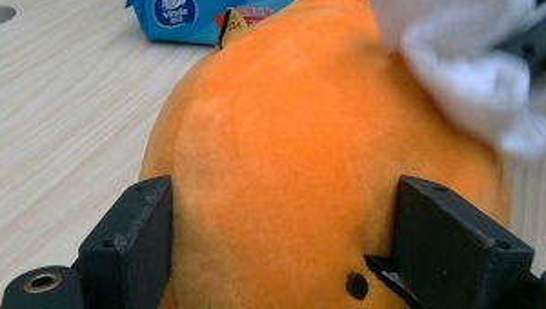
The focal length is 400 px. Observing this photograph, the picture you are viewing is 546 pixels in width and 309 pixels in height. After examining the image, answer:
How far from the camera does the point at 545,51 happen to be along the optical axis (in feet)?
0.340

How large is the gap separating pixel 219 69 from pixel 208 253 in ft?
0.146

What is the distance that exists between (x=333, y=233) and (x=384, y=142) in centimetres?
2.5

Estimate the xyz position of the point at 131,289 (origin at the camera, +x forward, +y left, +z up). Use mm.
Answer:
(64, 24, -23)

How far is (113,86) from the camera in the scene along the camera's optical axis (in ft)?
0.915

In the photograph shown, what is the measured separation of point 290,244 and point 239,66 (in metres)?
0.045

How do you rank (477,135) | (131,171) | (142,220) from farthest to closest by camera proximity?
(131,171)
(477,135)
(142,220)

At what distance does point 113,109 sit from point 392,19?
0.675 ft

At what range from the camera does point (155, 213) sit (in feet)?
0.253

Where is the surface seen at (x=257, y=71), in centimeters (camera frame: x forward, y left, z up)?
(9.7, 0.4, 2.0)

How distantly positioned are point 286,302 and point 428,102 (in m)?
0.058

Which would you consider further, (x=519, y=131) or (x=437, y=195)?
(x=519, y=131)

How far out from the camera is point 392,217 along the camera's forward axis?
91 millimetres

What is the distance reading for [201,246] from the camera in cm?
8.4

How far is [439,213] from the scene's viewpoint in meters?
0.077

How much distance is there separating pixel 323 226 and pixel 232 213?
20 mm

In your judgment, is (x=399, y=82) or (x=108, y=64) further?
(x=108, y=64)

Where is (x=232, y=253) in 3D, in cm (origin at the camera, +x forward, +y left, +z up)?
(8.2, 0.9, -2.1)

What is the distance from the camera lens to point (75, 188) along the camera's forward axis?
0.679ft

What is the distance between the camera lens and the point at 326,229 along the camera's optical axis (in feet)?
0.279

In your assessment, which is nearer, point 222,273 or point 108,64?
point 222,273

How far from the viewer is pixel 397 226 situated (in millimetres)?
90

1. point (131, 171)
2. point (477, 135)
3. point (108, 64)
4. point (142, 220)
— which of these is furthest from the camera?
point (108, 64)
